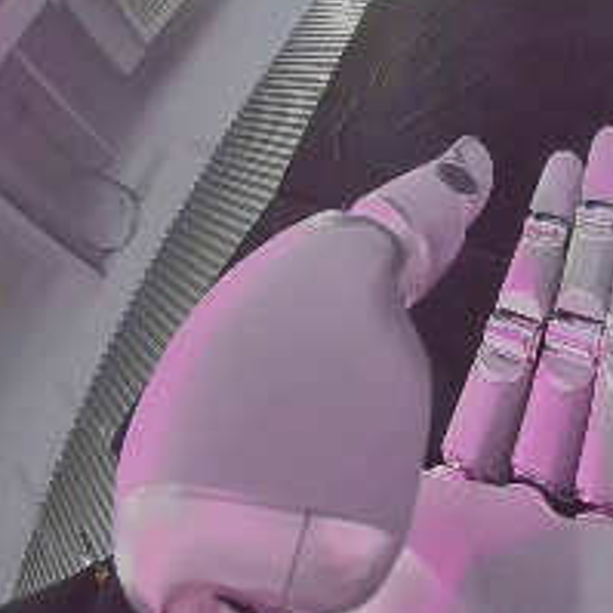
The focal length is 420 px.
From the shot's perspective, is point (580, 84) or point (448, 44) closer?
point (580, 84)

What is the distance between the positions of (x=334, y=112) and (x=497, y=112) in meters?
0.56

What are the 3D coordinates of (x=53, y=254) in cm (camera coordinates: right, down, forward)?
(-107.7, -14.1, 164.1)

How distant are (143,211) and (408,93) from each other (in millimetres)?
1379

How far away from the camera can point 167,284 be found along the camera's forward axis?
158.3 cm

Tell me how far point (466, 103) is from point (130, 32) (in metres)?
1.65

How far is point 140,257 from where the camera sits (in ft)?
5.94

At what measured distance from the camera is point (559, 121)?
78.6 cm

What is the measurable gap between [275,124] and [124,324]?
89.4 cm

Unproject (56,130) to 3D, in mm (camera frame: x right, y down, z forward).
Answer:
(-1205, -598, 1762)

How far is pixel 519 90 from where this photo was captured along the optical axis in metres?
0.88

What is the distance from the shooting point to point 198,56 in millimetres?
1947

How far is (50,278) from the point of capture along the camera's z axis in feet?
5.44

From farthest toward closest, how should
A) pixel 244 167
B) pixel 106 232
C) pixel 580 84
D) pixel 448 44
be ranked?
1. pixel 106 232
2. pixel 244 167
3. pixel 448 44
4. pixel 580 84

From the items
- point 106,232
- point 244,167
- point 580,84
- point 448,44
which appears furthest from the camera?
point 106,232

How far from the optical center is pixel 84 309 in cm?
174.9

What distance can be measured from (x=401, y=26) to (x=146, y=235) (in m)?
1.30

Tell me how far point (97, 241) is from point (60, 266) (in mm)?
264

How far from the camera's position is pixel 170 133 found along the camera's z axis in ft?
6.53

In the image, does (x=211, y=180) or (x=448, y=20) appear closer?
(x=448, y=20)

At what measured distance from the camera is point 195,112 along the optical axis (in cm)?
197.4

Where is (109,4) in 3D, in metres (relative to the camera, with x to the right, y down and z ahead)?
(-0.984, -1.056, 1.672)
